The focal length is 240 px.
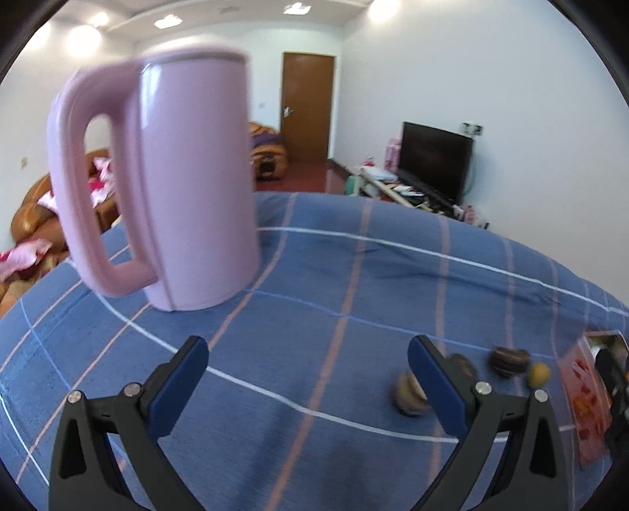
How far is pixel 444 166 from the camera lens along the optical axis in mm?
1276

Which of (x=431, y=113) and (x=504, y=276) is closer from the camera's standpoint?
(x=504, y=276)

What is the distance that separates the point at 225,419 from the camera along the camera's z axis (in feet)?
0.399

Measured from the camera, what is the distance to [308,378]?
0.152m

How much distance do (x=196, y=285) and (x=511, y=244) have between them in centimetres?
34.1

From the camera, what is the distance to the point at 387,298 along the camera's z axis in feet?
0.706

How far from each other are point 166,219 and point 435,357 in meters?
0.181

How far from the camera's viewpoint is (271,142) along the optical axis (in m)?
3.025

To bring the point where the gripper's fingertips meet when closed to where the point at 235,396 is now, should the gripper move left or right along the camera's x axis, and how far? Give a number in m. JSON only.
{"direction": "left", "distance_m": 0.047}

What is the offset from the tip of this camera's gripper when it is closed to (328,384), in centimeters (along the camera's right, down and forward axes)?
(1.4, 4.3, 1.8)

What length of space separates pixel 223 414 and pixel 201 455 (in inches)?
1.28

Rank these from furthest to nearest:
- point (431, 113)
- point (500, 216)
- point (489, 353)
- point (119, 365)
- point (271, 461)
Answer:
point (431, 113) → point (500, 216) → point (489, 353) → point (119, 365) → point (271, 461)

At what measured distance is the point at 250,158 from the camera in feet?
0.639

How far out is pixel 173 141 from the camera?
0.122 meters

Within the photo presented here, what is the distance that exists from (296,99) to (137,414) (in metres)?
4.292

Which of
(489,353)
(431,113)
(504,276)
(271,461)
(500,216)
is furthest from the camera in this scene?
(431,113)

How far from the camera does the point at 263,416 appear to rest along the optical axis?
5.00 inches

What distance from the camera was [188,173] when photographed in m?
0.140

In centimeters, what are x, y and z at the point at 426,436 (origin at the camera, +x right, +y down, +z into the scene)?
(7.8, 11.0, 11.6)

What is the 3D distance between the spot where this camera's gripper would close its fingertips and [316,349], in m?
0.050

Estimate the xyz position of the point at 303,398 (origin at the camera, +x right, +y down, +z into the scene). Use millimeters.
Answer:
(-3, 83, 139)

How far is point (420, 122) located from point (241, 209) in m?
2.102

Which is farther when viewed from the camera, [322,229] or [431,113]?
[431,113]

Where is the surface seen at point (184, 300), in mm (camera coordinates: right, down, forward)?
(-108, 27, 190)

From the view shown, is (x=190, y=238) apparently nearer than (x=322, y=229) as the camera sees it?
Yes

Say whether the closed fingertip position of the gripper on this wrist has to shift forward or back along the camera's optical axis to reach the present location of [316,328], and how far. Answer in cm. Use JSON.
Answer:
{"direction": "forward", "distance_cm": 6.0}

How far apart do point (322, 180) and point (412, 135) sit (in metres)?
1.772
